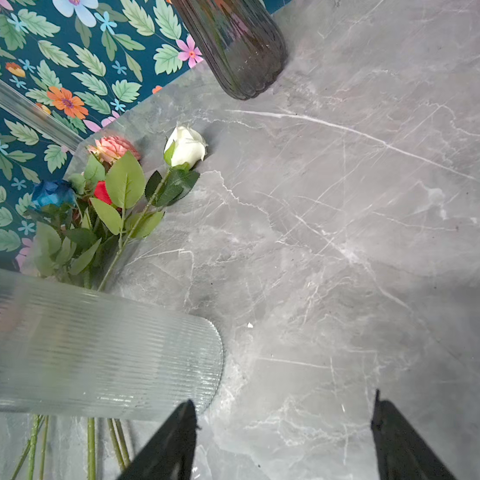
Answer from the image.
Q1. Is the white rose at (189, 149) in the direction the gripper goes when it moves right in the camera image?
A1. no

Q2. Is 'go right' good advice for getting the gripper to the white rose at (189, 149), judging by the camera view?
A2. no

